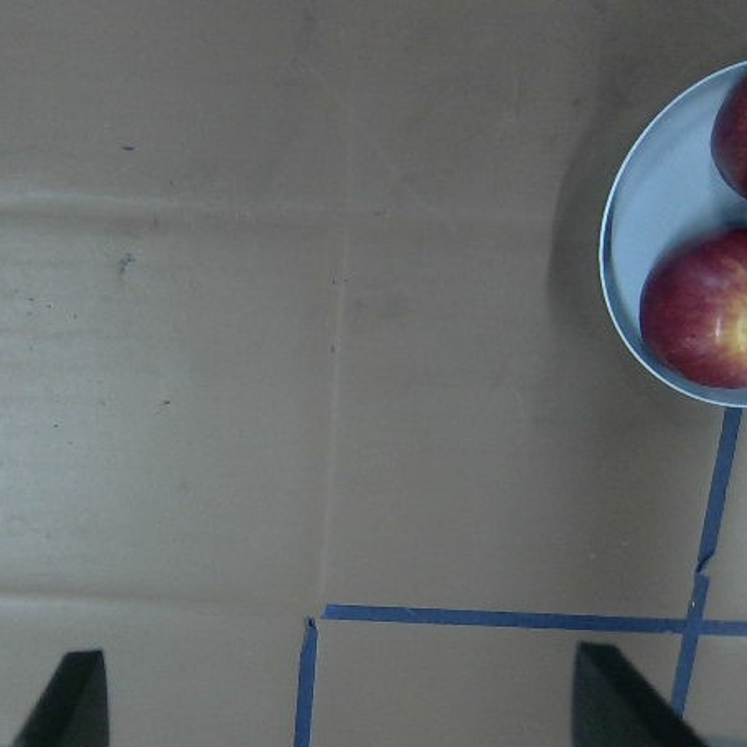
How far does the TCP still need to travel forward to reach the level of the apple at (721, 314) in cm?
20.9 cm

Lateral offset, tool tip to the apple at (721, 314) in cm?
right by 19.4 cm

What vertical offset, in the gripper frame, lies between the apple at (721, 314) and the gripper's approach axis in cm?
up by 7.3 cm

